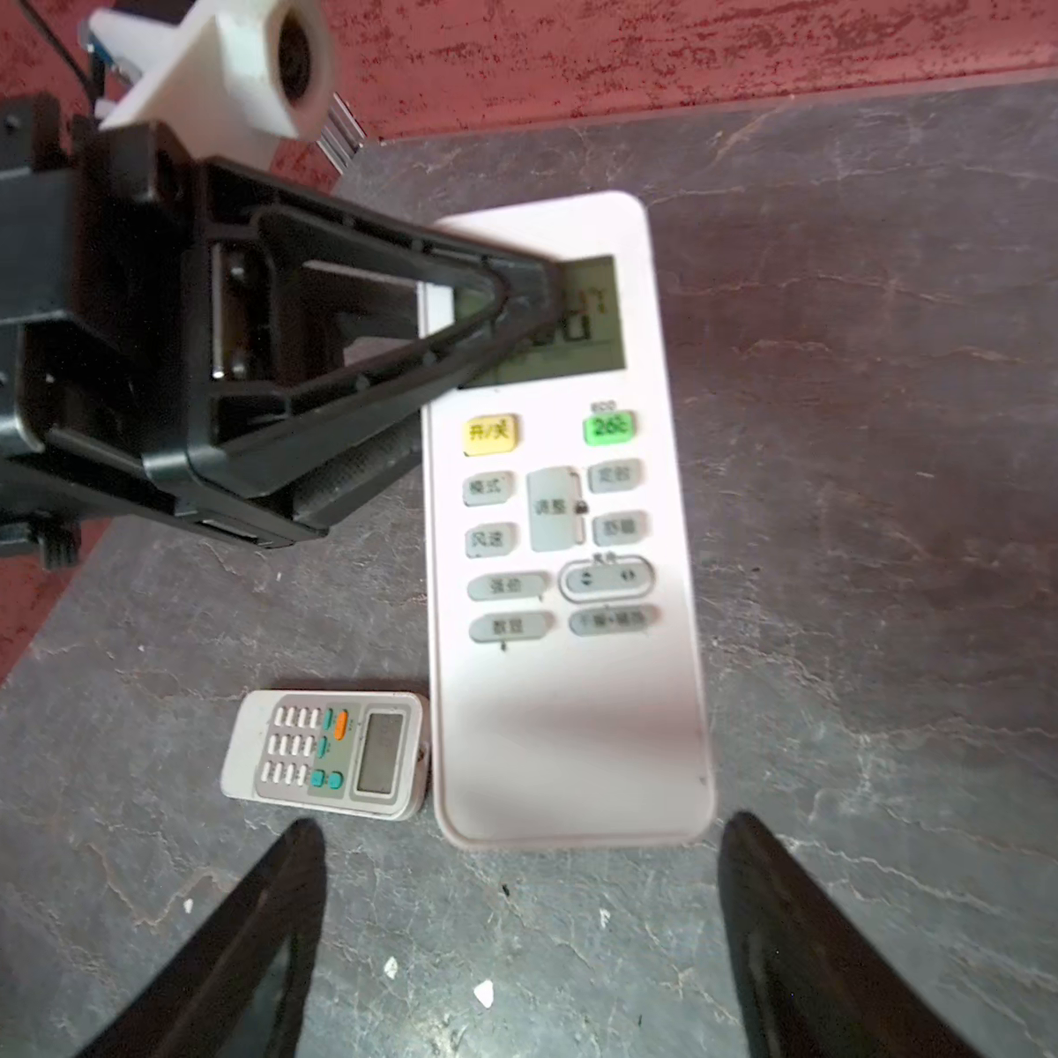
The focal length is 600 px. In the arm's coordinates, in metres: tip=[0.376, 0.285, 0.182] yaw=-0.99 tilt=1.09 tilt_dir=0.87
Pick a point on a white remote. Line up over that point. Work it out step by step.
White remote: at (569, 714)
Going straight down, the gripper lands at: (566, 860)
Offset right in the picture ≈ 0.005 m
Offset up in the picture ≈ 0.023 m
Picture right, in the arm's axes = (cos(yaw), sin(yaw)) = (cos(-0.99), sin(-0.99)) = (0.549, -0.836)
Picture up, in the arm's axes = (-sin(yaw), cos(yaw)) = (0.836, 0.549)
Move = offset right × picture right + offset up × picture up = 0.005 × (0.549, -0.836) + 0.023 × (0.836, 0.549) = (0.022, 0.008) m
New position = tip + move = (0.376, 0.285) + (0.022, 0.008) = (0.398, 0.293) m
Distance to move = √(0.022² + 0.008²) = 0.023 m
Lined up before moving (within 0.02 m)? 0.023 ≥ 0.02, so no
